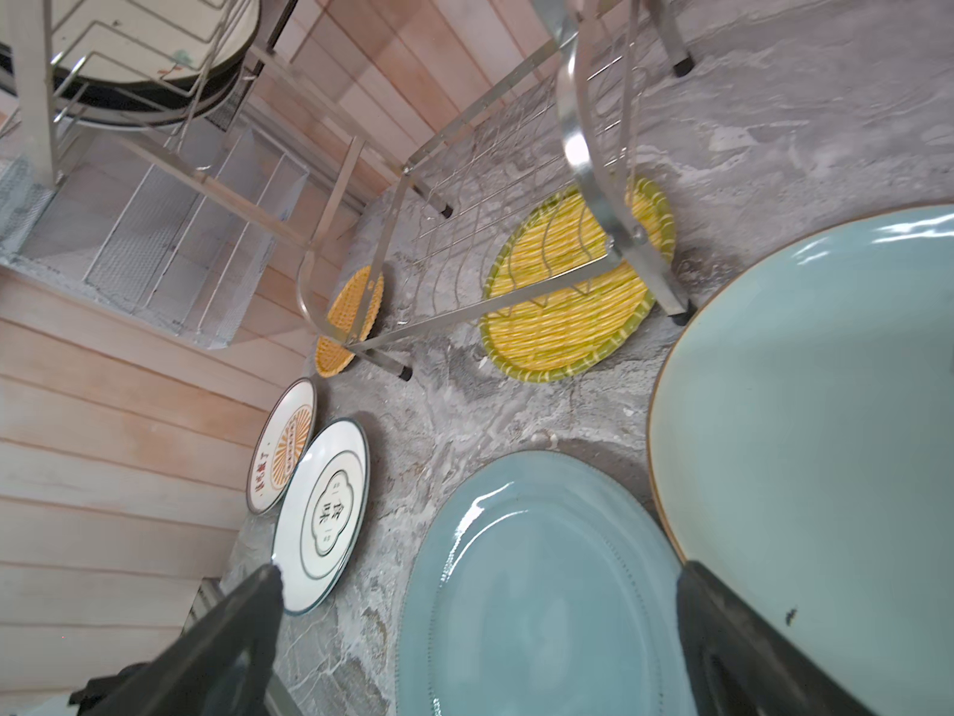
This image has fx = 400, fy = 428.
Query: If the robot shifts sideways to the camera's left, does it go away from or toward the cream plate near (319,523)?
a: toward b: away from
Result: a: toward
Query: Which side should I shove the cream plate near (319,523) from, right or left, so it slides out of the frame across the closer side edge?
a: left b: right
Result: b: right
